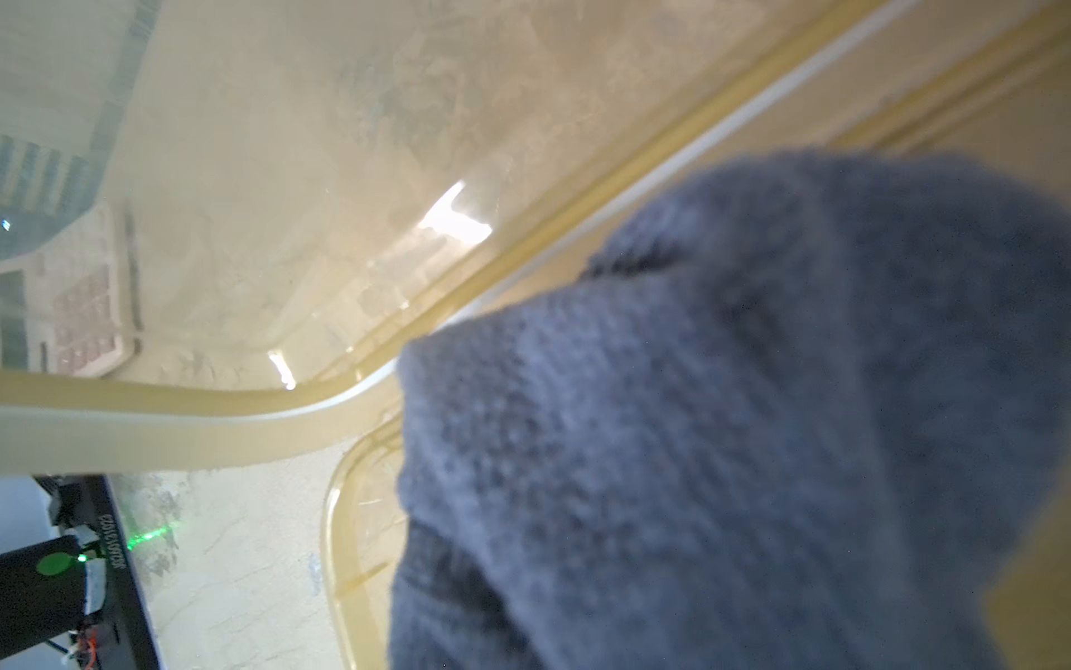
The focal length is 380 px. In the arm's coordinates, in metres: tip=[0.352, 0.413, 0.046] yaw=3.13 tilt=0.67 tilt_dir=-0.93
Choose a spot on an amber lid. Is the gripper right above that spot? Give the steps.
Amber lid: pixel (360, 191)
Spot straight below the gripper: (574, 502)
Error right in the picture ≈ -0.104 m
Error up in the picture ≈ 0.114 m
Picture right, in the arm's axes = (cos(yaw), sin(yaw)) = (cos(3.13), sin(3.13)) = (-1.000, 0.012)
Picture up, in the arm's axes = (-sin(yaw), cos(yaw)) = (-0.012, -1.000)
Move = error right · picture right + error up · picture up = -0.104 · (-1.000, 0.012) + 0.114 · (-0.012, -1.000) = (0.103, -0.115) m
Target = tip + move = (0.352, 0.413) + (0.103, -0.115) = (0.455, 0.298) m
Length of the move = √(0.103² + (-0.115)²) = 0.154 m
Lined up (within 0.02 m)? 0.154 ≥ 0.02, so no
